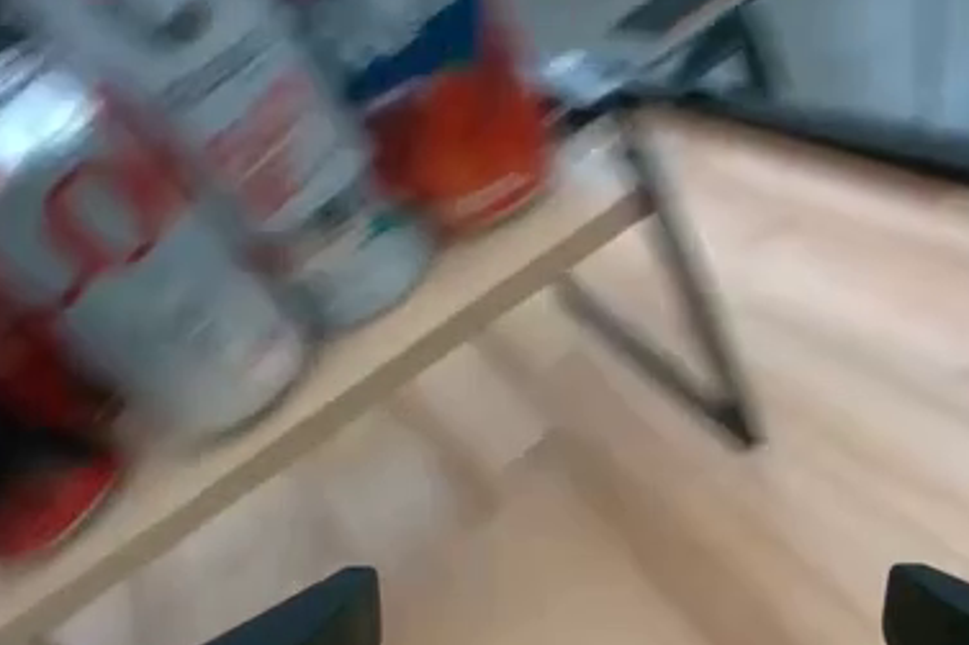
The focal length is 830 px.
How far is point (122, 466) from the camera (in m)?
0.319
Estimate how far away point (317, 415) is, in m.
0.297
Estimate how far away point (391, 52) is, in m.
0.279
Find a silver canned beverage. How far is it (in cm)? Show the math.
Position in the image: (52, 191)
Edges: (39, 312), (175, 176)
Apparent size = sqrt((175 - 39)**2 + (312 - 176)**2) = 192 px
Actual size ~ 6.1 cm
Distance = focal length * actual size / apparent size = 830 * 6.1 / 192 = 26.4 cm
